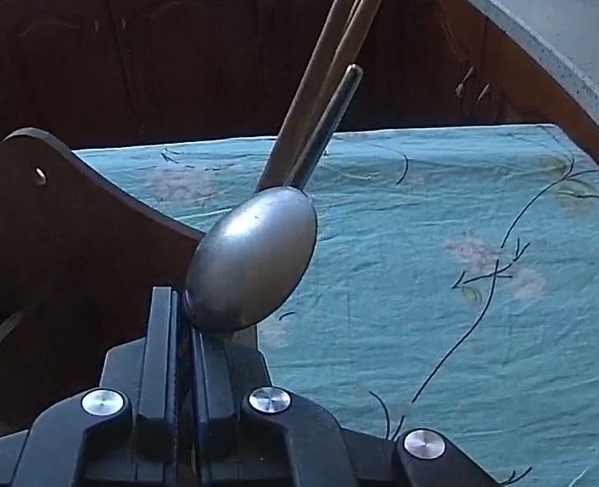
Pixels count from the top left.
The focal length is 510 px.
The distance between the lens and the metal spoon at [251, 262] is 4.1 in.
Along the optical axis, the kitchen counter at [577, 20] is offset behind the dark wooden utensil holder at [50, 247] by 15.0 in.
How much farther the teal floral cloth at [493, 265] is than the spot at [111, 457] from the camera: 10.0 in.
